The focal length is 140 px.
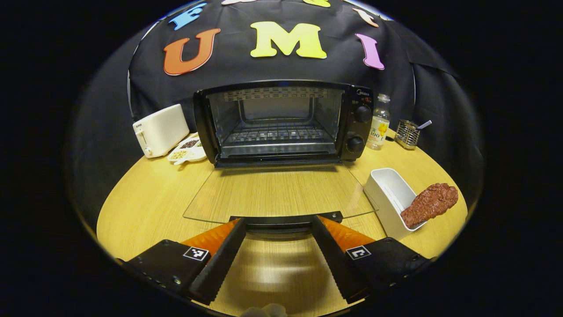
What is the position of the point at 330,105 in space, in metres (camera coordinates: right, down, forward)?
(0.112, -0.143, 0.275)

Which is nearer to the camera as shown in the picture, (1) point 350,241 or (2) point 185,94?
(1) point 350,241

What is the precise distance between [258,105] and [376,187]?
0.44 metres

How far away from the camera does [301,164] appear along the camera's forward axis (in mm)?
291

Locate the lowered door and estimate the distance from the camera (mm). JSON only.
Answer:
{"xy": [277, 193], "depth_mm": 241}

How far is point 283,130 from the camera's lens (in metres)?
0.39

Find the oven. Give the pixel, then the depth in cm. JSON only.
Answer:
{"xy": [281, 123], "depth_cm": 44.0}

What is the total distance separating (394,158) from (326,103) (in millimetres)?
272

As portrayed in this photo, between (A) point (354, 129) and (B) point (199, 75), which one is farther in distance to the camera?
(B) point (199, 75)

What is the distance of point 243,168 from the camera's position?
0.988 ft

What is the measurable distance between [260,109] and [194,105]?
0.28m

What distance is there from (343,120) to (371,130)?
0.601 ft

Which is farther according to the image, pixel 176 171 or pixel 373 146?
pixel 373 146

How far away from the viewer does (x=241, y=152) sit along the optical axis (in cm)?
29.8

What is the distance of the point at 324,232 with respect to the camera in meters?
0.11

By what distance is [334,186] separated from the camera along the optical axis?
248 millimetres

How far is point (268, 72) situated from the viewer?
0.49 metres

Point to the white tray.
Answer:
(389, 193)

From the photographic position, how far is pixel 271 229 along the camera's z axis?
0.497 ft

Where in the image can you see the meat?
(429, 204)

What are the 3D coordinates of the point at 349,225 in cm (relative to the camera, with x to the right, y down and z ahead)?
(10.5, 10.8, 17.2)
